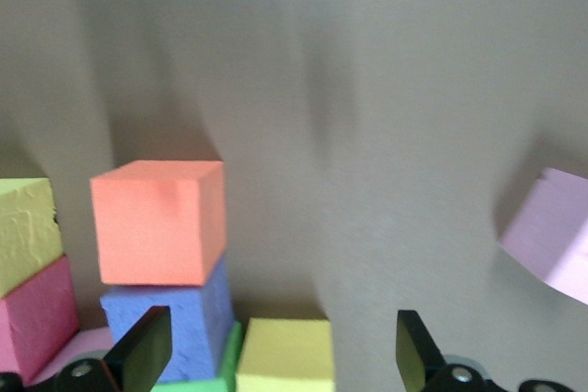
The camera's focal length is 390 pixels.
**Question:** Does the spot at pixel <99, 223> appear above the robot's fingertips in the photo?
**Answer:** Yes.

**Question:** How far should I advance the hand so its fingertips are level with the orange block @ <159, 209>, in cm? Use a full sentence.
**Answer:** The orange block @ <159, 209> lies ahead of the gripper tips, along the gripper axis, by 4.6cm.

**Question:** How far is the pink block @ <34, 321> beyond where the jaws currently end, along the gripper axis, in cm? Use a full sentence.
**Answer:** The axial distance from the jaws to the pink block @ <34, 321> is 7.8cm.

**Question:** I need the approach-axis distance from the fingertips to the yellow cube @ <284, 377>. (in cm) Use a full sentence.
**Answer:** The remaining forward travel before the fingers are even with the yellow cube @ <284, 377> is 5.8cm.

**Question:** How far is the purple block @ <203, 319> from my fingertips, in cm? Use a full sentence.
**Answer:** Distance from the claw tips to the purple block @ <203, 319> is estimated at 7.6cm.

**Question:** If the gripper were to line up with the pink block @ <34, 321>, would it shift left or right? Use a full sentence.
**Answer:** Measured against the claw, the pink block @ <34, 321> lies left.

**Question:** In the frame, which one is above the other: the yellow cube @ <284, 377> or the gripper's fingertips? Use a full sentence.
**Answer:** The gripper's fingertips appear above the yellow cube @ <284, 377> in the frame.

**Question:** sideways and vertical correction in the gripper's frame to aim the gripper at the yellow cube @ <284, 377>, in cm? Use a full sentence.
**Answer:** In gripper coordinates, pointing the fingers straight at the yellow cube @ <284, 377> calls for a shift of 0.4cm to the left and 5.8cm down.

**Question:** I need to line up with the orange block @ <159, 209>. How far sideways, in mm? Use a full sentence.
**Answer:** The lateral offset of the orange block @ <159, 209> from the gripper fingertips is 70mm to the left.

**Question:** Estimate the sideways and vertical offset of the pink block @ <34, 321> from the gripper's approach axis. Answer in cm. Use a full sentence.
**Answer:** To center the pink block @ <34, 321> on the tool axis, the gripper moves 16.7cm to the left and 3.3cm down.

